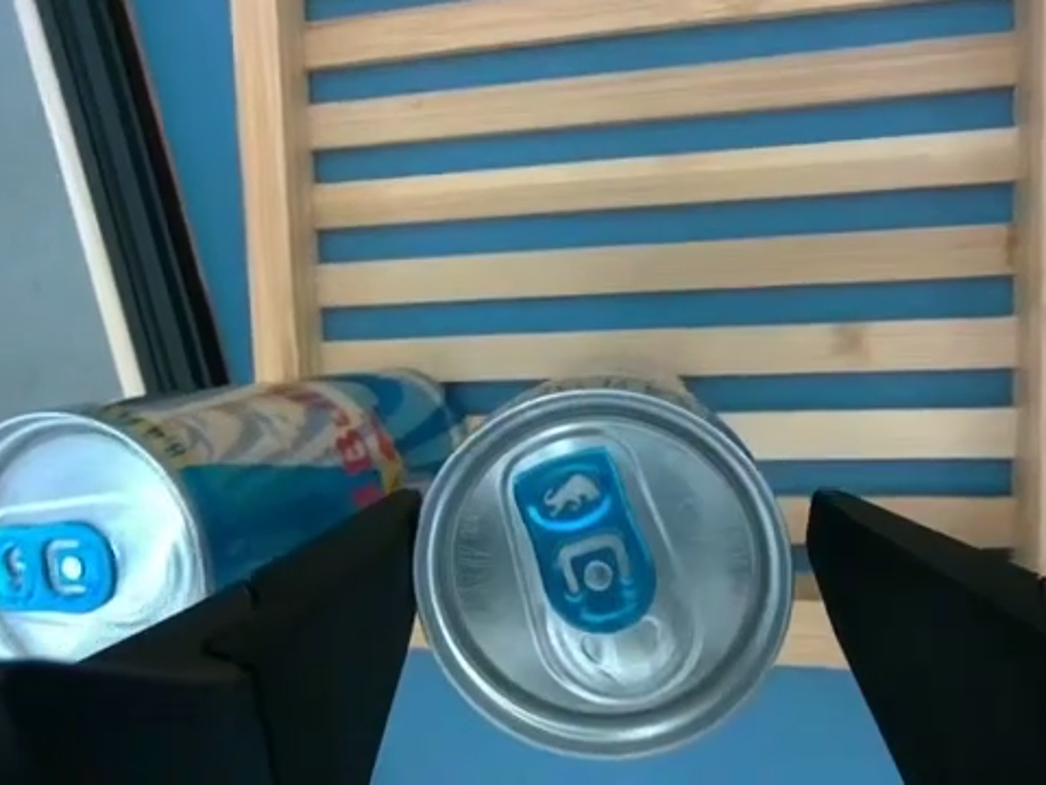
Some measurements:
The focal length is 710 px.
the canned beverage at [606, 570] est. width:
0.051m
